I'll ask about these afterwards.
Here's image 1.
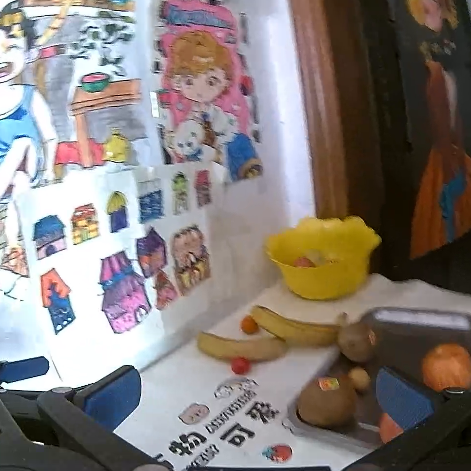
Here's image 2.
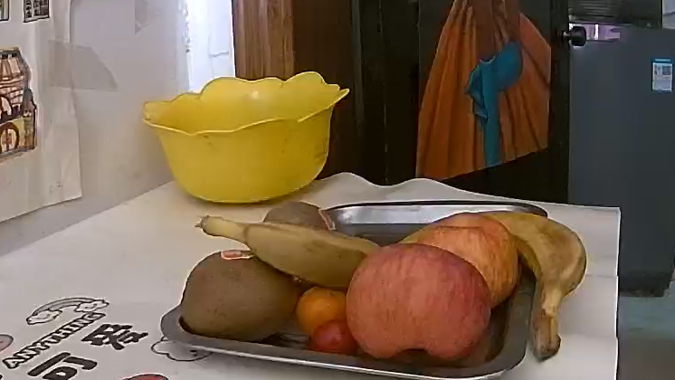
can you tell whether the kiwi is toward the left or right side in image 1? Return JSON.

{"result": "right"}

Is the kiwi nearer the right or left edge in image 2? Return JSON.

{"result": "left"}

